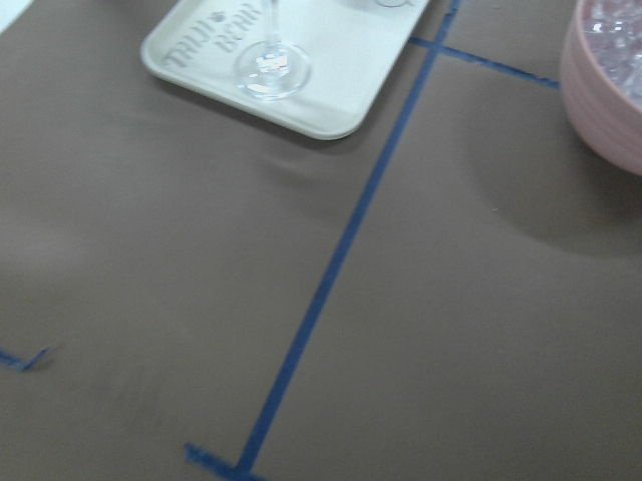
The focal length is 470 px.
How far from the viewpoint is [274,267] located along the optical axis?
0.36 meters

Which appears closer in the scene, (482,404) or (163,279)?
(482,404)

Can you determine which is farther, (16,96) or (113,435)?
(16,96)

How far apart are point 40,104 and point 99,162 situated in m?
0.09

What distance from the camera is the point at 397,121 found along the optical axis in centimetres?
41.9

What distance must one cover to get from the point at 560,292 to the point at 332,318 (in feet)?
0.57

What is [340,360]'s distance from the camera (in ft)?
1.08

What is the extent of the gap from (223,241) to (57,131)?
0.614 feet

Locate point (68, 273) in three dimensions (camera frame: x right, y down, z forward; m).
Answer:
(-0.192, 0.023, 0.354)

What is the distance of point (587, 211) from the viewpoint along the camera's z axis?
0.38 meters

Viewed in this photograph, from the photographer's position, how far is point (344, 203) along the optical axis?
383 mm

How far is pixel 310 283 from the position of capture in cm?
35.5

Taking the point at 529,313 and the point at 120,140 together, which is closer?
the point at 529,313

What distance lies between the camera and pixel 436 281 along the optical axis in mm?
356

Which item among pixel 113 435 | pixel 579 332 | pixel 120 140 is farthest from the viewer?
pixel 120 140

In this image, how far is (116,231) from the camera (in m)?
0.37

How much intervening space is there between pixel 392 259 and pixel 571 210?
0.16 metres

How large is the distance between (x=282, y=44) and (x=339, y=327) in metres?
0.28

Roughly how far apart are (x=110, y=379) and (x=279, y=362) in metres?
0.12

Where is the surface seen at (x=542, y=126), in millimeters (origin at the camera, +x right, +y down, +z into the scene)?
(198, -105, 419)

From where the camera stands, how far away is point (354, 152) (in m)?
0.40

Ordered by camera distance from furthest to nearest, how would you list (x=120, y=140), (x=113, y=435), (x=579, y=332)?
1. (x=120, y=140)
2. (x=579, y=332)
3. (x=113, y=435)

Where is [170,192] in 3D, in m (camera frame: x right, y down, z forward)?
(-0.125, -0.042, 0.386)
